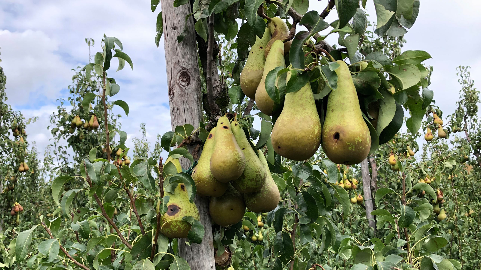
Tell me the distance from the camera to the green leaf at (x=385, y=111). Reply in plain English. Estimated at 57.7 cm.
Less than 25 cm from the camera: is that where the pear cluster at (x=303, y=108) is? No
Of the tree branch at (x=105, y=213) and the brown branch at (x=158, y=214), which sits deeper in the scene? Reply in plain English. The tree branch lies farther out.
